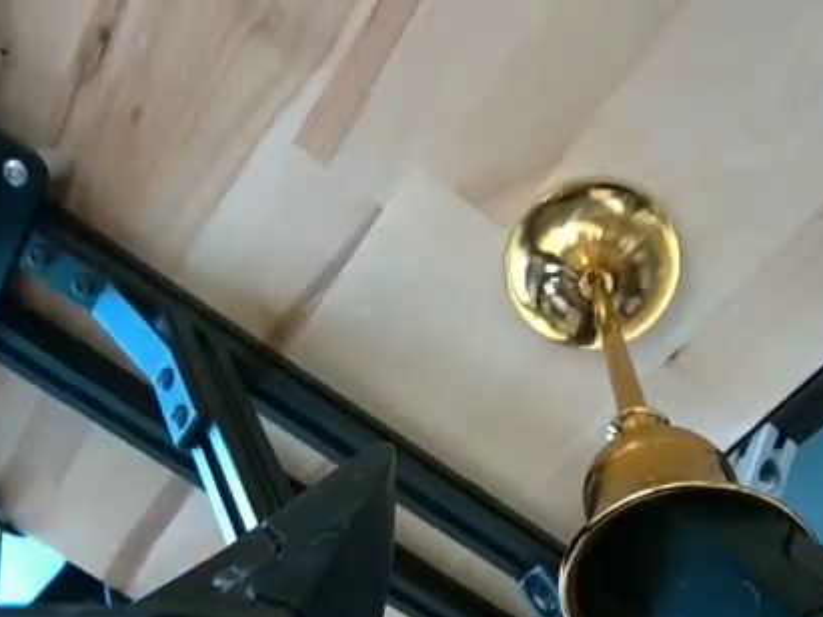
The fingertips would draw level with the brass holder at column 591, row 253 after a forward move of 15.7 centimeters.
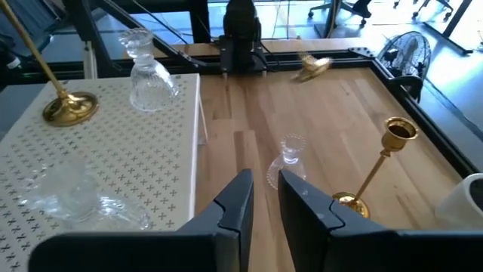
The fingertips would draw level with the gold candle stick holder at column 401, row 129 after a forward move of 15.4 centimeters.
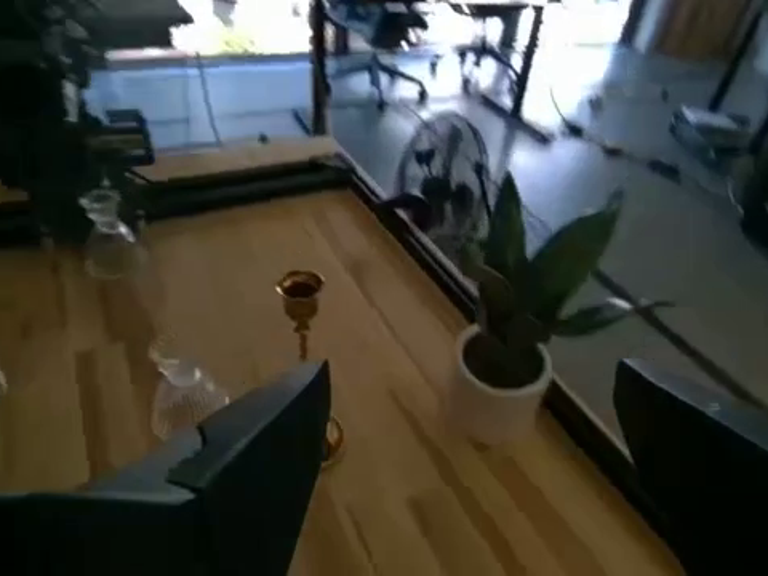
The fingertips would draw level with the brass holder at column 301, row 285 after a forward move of 24.9 centimeters.
